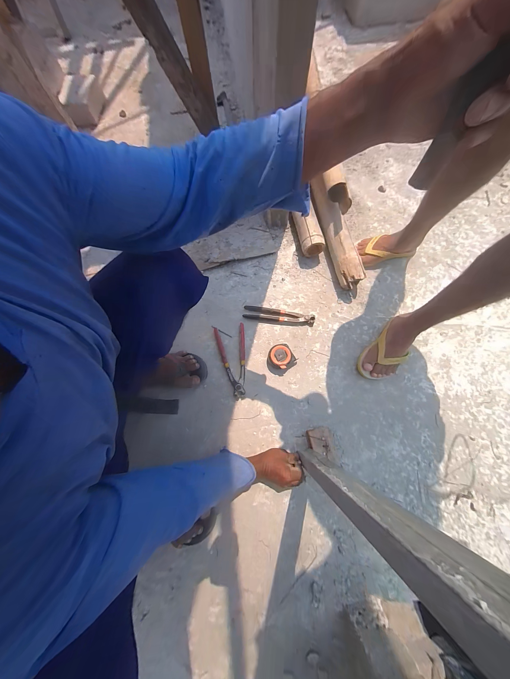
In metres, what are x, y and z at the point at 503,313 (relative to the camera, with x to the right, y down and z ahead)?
(0.753, -0.078, 0.655)

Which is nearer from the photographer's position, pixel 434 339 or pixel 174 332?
pixel 174 332

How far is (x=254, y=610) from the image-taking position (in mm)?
471

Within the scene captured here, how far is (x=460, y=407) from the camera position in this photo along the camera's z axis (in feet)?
1.900

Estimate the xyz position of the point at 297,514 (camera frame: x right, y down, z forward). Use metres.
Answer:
(0.101, 0.414, 0.513)

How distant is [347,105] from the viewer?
0.626 feet

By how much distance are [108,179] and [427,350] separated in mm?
794

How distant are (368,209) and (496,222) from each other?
432 mm

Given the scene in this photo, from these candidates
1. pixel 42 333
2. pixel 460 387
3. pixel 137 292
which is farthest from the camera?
pixel 460 387

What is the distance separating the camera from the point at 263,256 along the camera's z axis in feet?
2.420

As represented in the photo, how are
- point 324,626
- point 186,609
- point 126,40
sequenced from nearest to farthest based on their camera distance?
1. point 324,626
2. point 186,609
3. point 126,40

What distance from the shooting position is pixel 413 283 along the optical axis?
2.288 feet

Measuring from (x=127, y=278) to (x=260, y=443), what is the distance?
1.595ft

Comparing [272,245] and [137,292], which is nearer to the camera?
[137,292]

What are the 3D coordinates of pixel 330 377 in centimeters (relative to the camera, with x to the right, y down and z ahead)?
(21.4, 10.8, 61.8)

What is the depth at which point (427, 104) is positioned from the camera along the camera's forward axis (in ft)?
0.571

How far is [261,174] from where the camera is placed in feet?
0.771

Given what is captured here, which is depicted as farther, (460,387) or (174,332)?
(460,387)

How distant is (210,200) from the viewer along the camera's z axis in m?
0.253

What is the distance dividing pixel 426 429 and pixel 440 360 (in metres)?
0.201

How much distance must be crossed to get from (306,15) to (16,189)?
78.8 centimetres

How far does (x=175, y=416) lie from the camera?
59.8 cm

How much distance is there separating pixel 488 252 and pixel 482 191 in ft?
2.180
